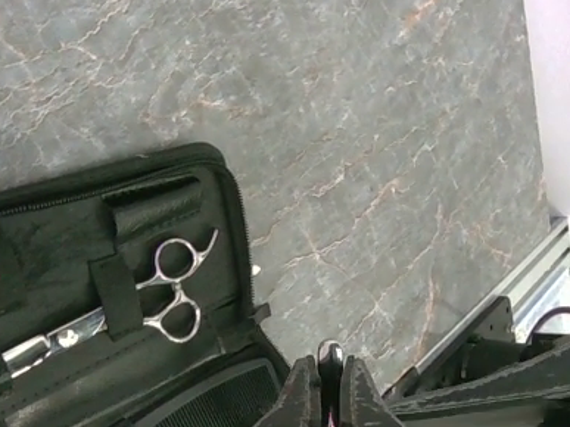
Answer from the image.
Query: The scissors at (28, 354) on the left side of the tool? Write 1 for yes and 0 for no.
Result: 1
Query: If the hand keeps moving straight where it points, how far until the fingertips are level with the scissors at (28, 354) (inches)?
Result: 2.4 in from the fingertips.
